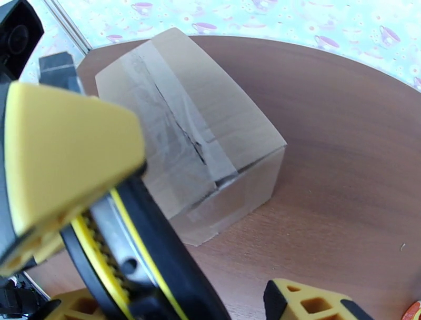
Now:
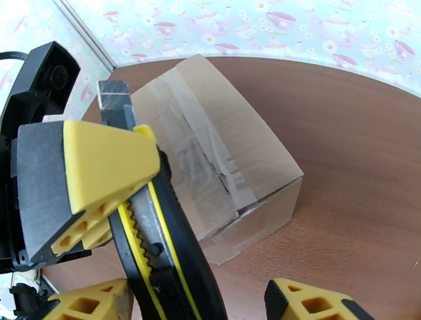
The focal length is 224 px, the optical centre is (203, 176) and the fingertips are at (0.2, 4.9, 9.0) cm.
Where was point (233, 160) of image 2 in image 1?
[209, 129]
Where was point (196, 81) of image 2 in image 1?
[170, 52]
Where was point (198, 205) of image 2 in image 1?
[170, 177]
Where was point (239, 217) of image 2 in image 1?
[217, 189]
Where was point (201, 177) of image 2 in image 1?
[174, 147]
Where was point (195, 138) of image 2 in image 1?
[168, 107]
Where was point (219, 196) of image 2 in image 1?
[194, 166]
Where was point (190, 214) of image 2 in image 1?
[162, 189]
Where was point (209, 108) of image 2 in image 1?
[183, 77]
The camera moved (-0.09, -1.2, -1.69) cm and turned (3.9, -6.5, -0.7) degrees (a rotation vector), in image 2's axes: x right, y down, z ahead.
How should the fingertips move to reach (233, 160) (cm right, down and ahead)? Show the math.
In image 1: (209, 129)
Lens distortion: small, but the parallax is too slight for a reliable depth
Estimated depth ≈ 19.4 cm
Right of the camera = (x - centre x) · depth / focal length = (233 - 203) · 19.4 / 224 = 2.6 cm
Down from the camera = (y - centre y) · depth / focal length = (160 - 176) · 19.4 / 224 = -1.4 cm
From the fingertips = (right, down, depth) - fingertips = (2.6, -1.4, 19.4) - (0.2, 4.9, 9.0) = (2.4, -6.3, 10.4) cm
Would the fingertips close on that exact spot? no
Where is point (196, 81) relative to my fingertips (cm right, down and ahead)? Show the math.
In image 1: (170, 52)
Lens distortion: small
With the camera's turn undone = (170, 52) rotated by (-3.9, 6.5, 0.7) degrees = (198, 72)
Disparity in y = 72 - 81 = -9 px, too small to triangulate
Estimated depth ≈ 25.7 cm
Right of the camera ≈ -0.9 cm
Down from the camera ≈ -11.7 cm
From the fingertips = (right, down, depth) - fingertips = (-0.9, -11.7, 25.7) - (0.2, 4.9, 9.0) = (-1.1, -16.6, 16.7) cm
Would the fingertips close on that exact spot? no
